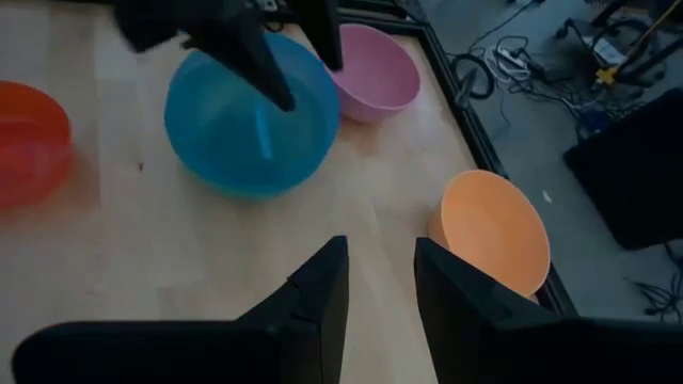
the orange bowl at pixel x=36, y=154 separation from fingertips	39.6 cm
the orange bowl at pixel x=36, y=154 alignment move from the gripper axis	31.7 cm to the left, then 2.8 cm down
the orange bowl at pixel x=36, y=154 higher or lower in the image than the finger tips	higher
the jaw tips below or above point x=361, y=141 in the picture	below
